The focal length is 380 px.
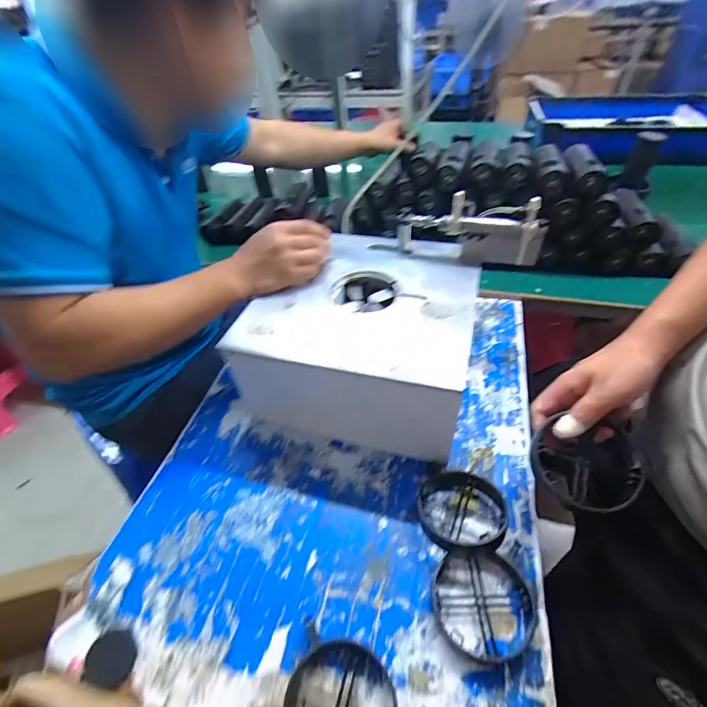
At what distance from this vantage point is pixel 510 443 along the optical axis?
52.1 cm

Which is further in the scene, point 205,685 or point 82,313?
point 82,313

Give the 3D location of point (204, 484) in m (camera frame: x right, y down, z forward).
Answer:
(-0.203, 0.178, 0.514)

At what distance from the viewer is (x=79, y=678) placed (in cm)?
37.7

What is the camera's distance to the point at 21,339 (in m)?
0.418

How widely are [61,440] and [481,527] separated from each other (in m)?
1.430

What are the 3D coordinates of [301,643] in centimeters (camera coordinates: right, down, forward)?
(-5.3, 29.4, 38.2)

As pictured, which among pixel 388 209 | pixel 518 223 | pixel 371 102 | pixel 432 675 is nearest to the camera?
pixel 432 675

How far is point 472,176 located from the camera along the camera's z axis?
28.10 inches

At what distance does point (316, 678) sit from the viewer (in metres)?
0.360

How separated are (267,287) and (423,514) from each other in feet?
1.195

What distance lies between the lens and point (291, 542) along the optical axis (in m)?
0.454

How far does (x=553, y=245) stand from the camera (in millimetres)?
724

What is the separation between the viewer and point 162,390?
0.684m

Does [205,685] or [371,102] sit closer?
[205,685]

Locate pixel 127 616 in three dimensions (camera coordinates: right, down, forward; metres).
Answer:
(-0.245, 0.285, 0.407)

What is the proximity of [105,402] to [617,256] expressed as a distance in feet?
3.196

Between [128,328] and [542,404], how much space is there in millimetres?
503

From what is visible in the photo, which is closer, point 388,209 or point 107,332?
point 107,332

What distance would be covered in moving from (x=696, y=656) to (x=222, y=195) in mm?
1431

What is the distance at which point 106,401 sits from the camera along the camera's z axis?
25.79 inches

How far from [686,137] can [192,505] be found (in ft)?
5.075

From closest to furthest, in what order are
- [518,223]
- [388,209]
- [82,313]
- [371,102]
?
[82,313], [518,223], [388,209], [371,102]
